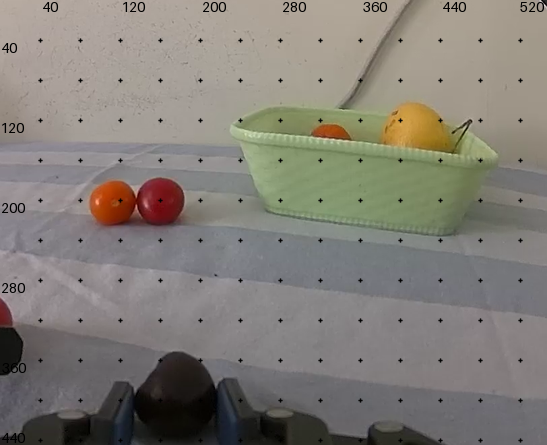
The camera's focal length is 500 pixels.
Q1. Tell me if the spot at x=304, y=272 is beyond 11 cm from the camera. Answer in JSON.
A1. {"value": true}

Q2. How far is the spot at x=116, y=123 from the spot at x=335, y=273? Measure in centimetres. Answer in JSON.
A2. {"value_cm": 39.0}

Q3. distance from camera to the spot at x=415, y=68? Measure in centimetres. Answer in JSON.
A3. {"value_cm": 49.2}

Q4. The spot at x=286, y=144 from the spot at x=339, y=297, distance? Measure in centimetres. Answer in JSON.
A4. {"value_cm": 9.9}

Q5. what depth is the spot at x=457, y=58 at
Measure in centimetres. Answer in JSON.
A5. {"value_cm": 48.2}

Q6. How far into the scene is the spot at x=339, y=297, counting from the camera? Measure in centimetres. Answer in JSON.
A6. {"value_cm": 23.2}

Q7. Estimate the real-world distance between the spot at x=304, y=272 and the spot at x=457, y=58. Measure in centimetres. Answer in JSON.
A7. {"value_cm": 35.4}

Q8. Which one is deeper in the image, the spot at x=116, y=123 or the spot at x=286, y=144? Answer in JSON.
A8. {"value": "spot at x=116, y=123"}

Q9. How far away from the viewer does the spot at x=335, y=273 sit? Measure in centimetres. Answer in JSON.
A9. {"value_cm": 25.2}

